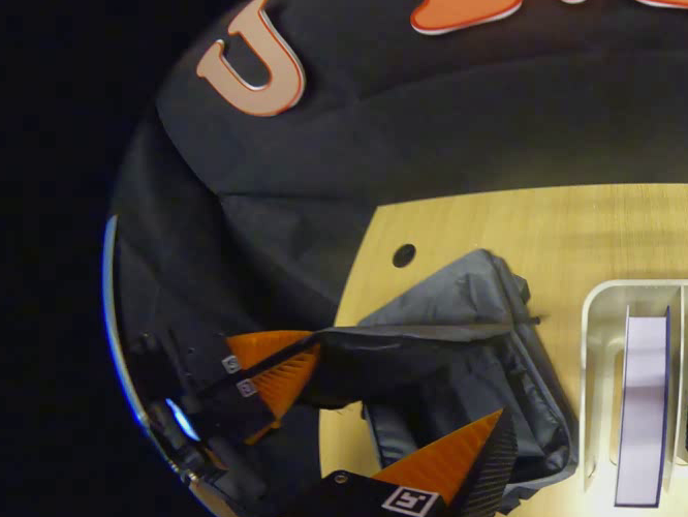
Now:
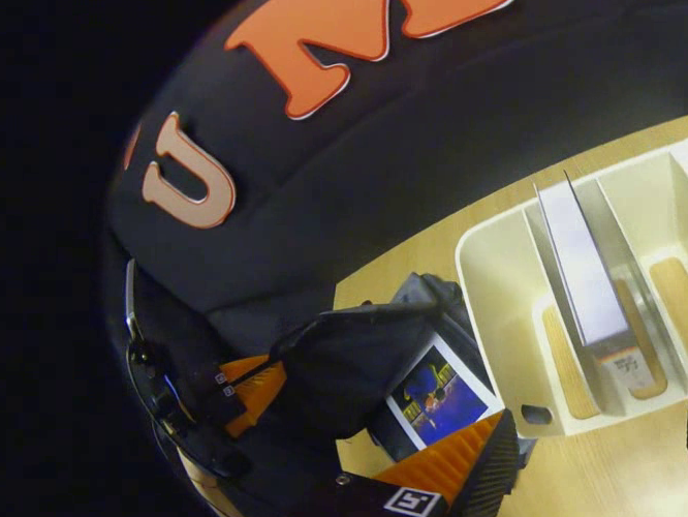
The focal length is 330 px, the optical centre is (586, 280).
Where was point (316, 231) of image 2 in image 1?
[383, 158]
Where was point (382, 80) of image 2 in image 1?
[557, 27]
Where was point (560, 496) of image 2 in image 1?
[554, 515]
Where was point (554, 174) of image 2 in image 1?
[669, 192]
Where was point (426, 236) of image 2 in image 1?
[503, 201]
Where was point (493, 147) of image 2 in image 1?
[631, 146]
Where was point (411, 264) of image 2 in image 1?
[477, 228]
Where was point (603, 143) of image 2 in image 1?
out of view
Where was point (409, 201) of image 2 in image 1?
[508, 163]
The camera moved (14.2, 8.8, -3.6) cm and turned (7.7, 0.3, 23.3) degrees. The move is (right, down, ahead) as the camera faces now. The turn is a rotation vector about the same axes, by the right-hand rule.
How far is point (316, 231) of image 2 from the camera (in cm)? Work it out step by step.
Match in image 1: (383, 158)
Lens distortion: too large to triangulate
Depth ~ 46.5 cm
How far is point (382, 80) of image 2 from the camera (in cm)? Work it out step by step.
Match in image 1: (557, 27)
Lens distortion: too large to triangulate
Depth ~ 30.6 cm
